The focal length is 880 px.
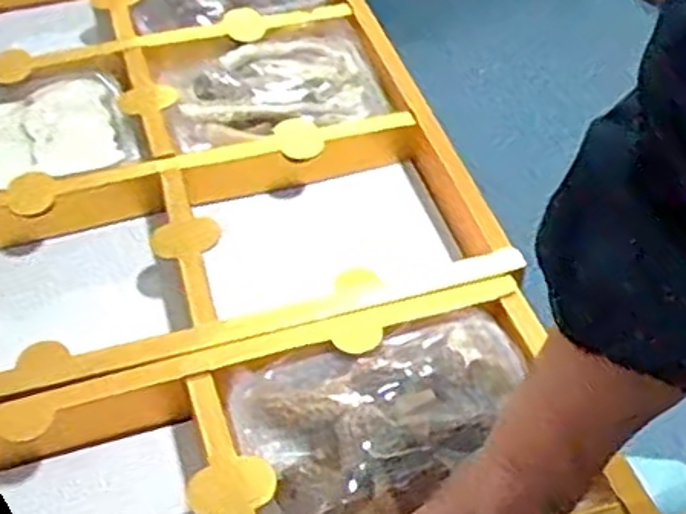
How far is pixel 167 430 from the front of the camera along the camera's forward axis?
0.498m

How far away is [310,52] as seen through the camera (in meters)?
0.689

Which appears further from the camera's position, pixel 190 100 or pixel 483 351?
pixel 190 100

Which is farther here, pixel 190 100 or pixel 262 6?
pixel 262 6

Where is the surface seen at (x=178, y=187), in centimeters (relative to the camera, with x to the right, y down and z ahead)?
(-11.3, -4.8, 60.1)

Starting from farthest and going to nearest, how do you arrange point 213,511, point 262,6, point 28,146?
point 262,6, point 28,146, point 213,511

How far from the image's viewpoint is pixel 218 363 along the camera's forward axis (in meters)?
0.488

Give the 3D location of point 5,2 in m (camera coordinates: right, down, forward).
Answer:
(-0.296, -0.224, 0.761)

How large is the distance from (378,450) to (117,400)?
0.145 meters

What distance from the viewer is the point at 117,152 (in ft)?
2.033

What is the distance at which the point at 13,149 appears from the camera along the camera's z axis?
61.1cm

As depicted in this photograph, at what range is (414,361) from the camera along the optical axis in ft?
1.608

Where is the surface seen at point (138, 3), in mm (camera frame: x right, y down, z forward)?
(-168, -209, 718)

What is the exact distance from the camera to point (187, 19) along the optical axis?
694 millimetres

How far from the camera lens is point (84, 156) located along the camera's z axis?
613mm

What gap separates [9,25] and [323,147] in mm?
348

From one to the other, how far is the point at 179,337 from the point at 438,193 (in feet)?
0.903

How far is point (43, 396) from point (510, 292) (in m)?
0.273

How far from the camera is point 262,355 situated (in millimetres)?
491

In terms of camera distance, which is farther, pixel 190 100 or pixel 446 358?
pixel 190 100

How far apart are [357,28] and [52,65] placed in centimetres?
24.2

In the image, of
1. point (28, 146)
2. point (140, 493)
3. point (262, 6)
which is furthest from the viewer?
point (262, 6)

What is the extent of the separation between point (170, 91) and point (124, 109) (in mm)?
40
